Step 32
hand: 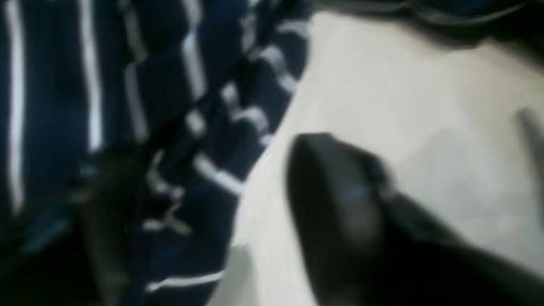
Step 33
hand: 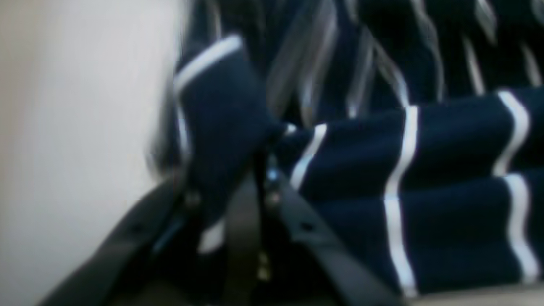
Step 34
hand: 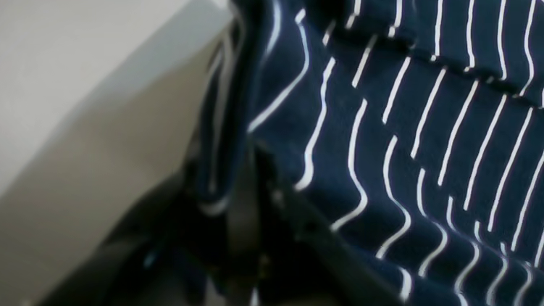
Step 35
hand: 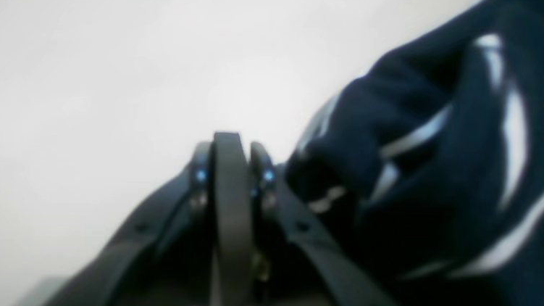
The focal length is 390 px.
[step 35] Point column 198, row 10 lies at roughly 4.9 inches from the camera.
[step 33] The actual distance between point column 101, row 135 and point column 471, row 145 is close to 8.4 inches.
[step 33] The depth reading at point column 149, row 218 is 3.4 inches.
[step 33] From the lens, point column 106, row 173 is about 9.5 inches away.
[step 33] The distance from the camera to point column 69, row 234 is 9.4 inches.
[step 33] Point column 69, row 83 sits 9.9 inches from the camera.
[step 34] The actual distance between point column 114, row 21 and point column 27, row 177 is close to 2.9 inches.
